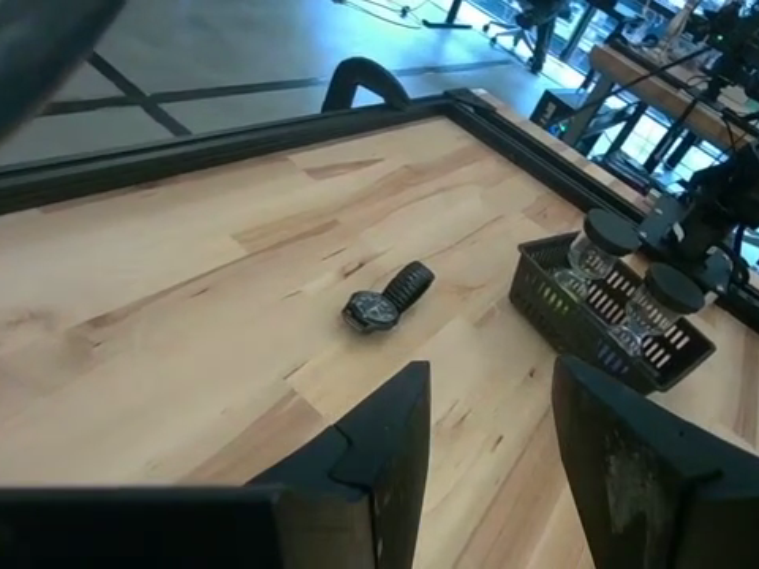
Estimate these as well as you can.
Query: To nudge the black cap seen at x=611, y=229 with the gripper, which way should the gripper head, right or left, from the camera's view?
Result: Right
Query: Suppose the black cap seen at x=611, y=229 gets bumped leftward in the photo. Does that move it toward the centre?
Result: Yes
